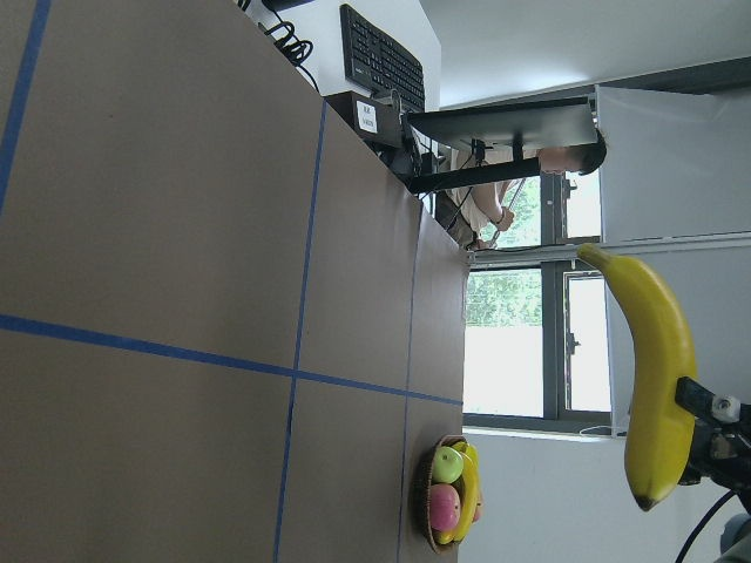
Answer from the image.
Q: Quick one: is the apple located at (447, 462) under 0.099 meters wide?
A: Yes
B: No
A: A
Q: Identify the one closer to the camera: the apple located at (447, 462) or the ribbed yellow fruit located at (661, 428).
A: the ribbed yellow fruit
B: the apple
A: A
